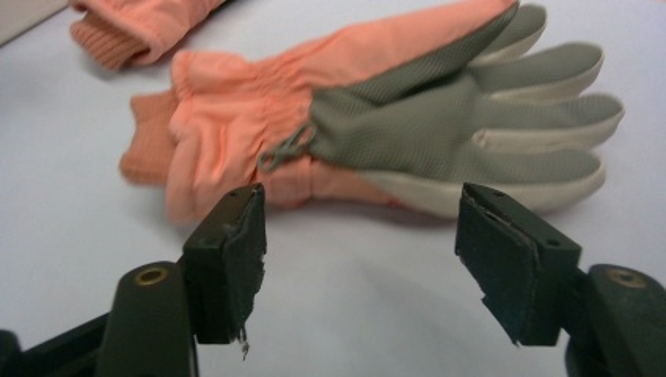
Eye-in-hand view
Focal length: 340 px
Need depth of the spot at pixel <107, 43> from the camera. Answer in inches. 8.7 inches.
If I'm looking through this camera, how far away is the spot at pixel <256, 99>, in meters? 0.157 meters.
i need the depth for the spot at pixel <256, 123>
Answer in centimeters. 15.0 centimeters.
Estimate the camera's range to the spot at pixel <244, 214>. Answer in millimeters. 82 millimeters.
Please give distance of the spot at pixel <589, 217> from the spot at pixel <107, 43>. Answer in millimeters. 294 millimeters.
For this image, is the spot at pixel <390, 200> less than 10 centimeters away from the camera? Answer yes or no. No.
